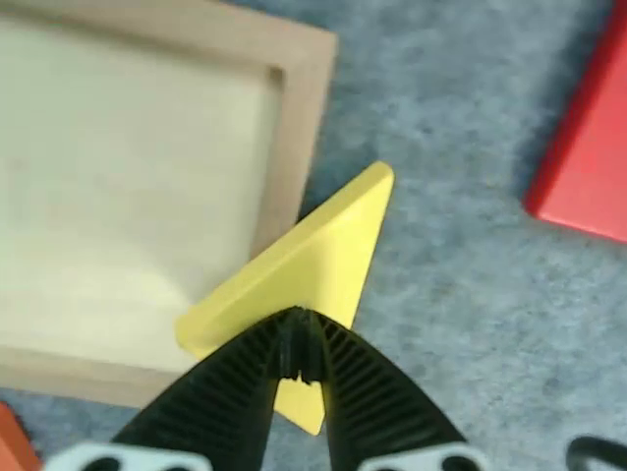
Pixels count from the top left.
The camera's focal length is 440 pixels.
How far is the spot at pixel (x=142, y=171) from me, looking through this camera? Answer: Approximately 0.112 metres.
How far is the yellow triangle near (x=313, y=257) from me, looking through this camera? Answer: Approximately 0.114 metres.
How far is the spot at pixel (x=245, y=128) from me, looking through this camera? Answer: Approximately 0.107 metres.
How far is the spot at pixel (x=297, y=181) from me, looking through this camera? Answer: Approximately 0.107 metres.
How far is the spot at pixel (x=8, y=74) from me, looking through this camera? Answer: Approximately 0.103 metres.
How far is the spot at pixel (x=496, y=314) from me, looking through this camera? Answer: Approximately 0.128 metres.
